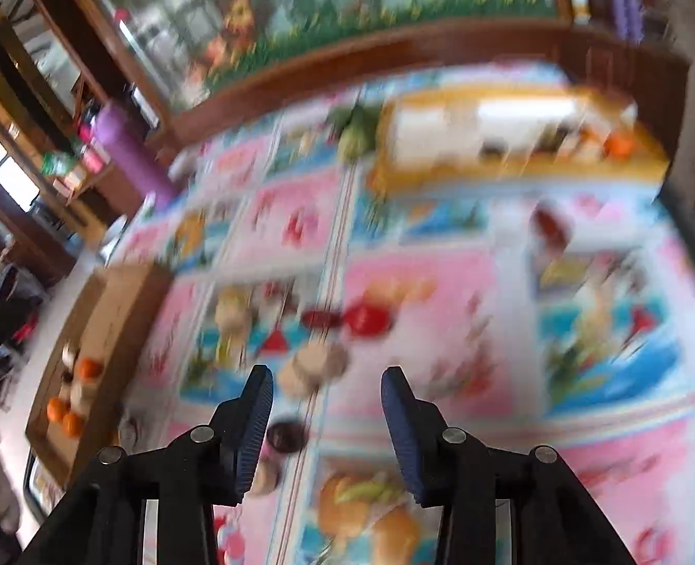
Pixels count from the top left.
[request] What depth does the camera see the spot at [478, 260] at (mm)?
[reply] 232 millimetres.
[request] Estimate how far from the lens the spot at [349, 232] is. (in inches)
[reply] 11.6 inches.
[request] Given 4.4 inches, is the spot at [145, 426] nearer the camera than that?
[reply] No.
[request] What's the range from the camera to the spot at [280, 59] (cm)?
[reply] 103.0 centimetres.
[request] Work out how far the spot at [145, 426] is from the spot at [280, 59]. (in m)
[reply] 1.304 metres.
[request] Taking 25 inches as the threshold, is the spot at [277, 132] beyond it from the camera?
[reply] No.
